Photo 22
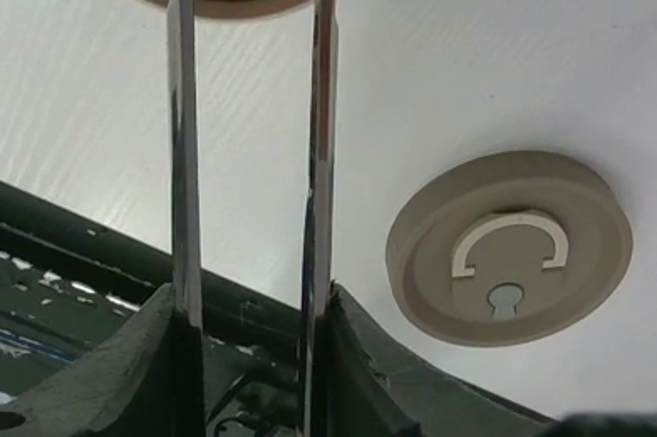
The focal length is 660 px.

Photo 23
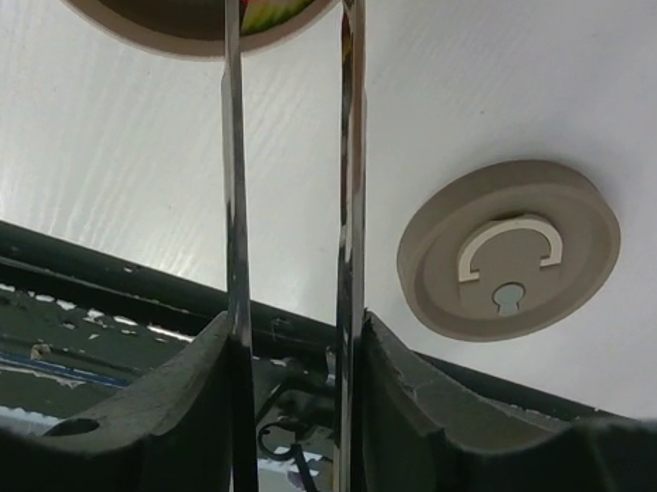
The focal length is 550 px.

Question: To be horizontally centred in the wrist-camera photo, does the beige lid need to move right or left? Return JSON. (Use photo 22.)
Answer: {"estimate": "left"}

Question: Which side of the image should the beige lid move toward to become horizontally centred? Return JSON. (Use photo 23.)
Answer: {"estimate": "left"}

